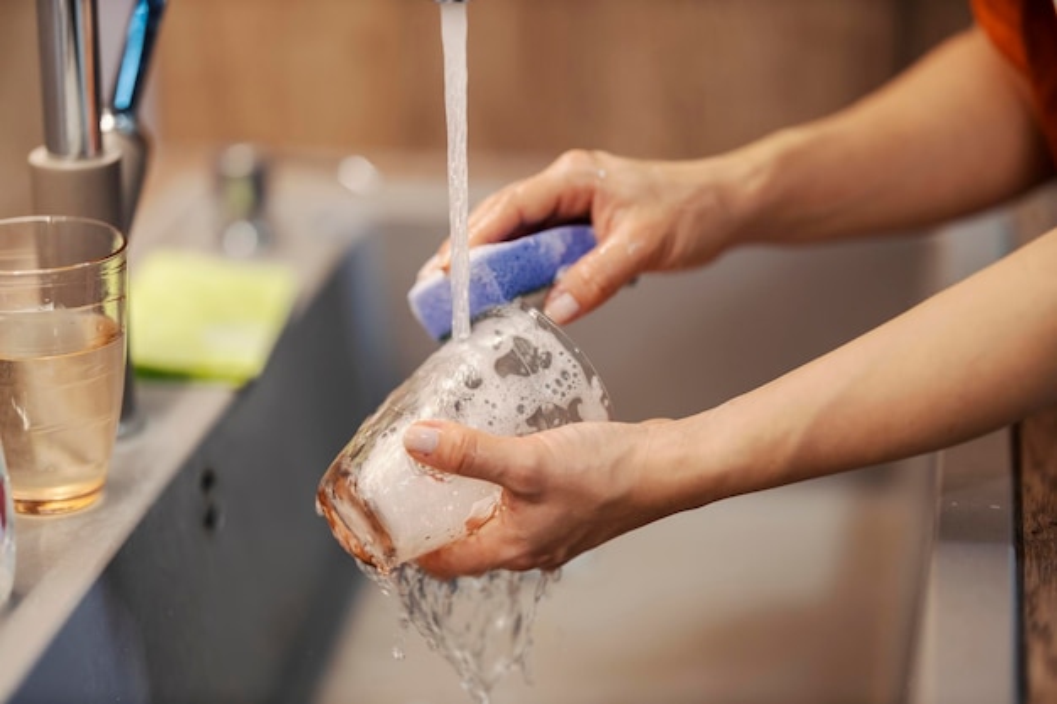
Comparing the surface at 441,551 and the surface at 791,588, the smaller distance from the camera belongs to the surface at 441,551.
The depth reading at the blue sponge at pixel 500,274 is 31.0in.
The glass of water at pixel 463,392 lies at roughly 29.5in from the camera.
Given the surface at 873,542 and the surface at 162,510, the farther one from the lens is the surface at 873,542.
